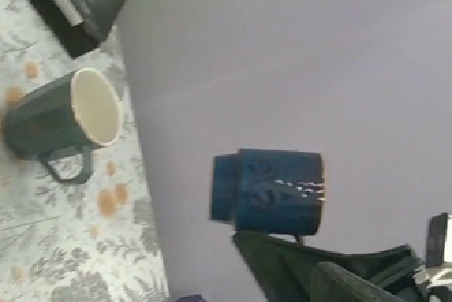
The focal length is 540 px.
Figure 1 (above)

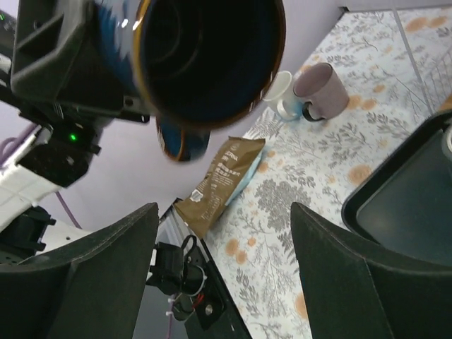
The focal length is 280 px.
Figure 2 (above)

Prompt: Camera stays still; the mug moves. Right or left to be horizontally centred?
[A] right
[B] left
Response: B

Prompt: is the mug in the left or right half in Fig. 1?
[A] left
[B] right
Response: A

